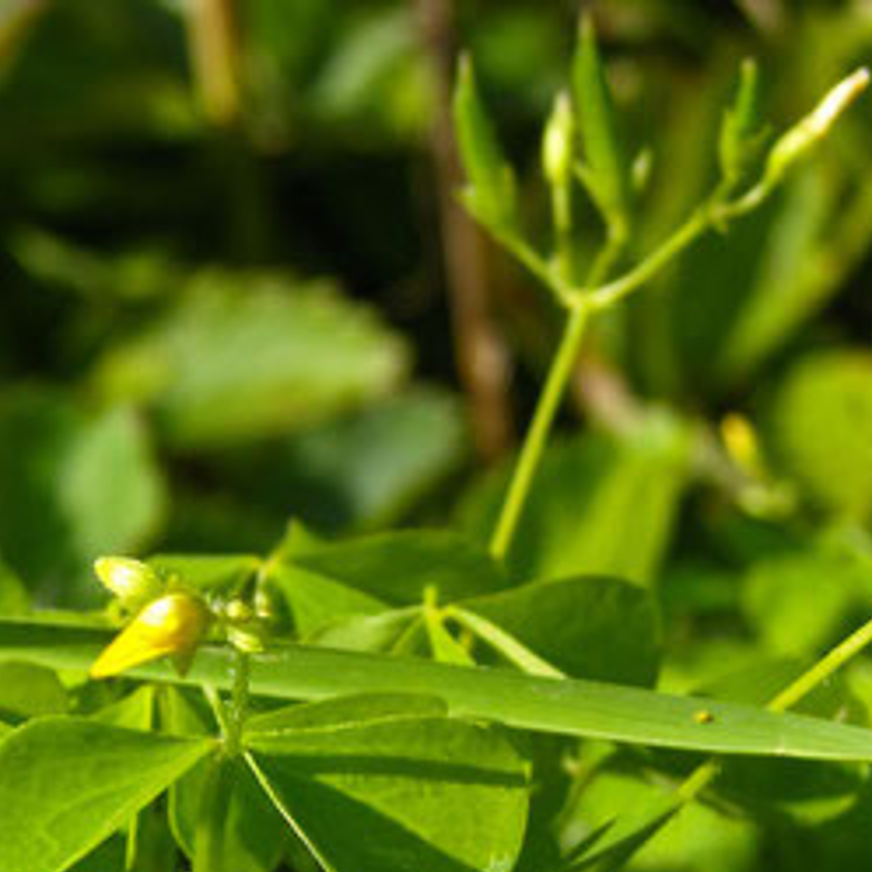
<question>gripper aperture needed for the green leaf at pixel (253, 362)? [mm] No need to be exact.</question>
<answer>15 millimetres</answer>
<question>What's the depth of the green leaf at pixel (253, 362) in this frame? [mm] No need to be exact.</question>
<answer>288 millimetres</answer>
